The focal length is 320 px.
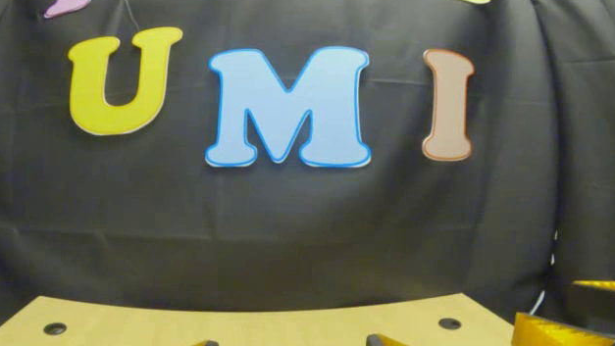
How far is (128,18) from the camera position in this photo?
548mm

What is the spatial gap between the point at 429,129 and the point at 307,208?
34.1cm

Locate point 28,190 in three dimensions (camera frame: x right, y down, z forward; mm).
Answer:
(-682, 17, 547)

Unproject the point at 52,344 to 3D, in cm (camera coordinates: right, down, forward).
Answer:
(-52.1, 36.9, 38.1)

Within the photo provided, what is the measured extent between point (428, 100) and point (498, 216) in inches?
13.92

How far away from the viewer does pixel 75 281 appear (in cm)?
57.7

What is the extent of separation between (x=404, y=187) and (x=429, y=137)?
0.14 meters

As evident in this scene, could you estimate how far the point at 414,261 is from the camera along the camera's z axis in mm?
695

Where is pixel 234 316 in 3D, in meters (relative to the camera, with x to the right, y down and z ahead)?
(-0.165, 0.365, 0.629)

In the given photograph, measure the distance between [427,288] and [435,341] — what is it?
201mm

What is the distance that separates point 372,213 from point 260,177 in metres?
0.26

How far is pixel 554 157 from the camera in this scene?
0.62 metres

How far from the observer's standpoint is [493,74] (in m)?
0.65

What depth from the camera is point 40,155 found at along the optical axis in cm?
54.6

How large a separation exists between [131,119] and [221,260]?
1.290 feet

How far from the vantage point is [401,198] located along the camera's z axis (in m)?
0.68

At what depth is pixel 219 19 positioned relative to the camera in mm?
580

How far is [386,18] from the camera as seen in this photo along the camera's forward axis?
0.63 m
